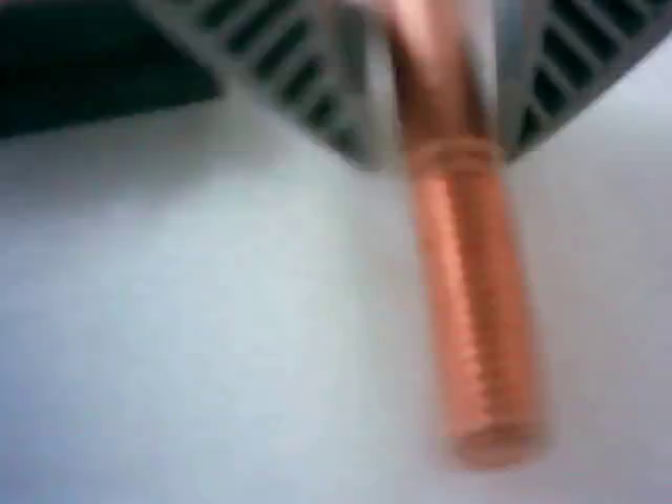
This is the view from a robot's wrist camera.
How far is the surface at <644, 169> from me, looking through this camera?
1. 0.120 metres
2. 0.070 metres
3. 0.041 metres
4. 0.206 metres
1
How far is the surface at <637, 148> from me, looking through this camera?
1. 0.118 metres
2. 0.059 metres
1
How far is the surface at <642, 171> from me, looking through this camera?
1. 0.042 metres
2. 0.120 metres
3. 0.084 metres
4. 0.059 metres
2
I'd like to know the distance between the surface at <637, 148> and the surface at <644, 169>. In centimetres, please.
0.6 centimetres
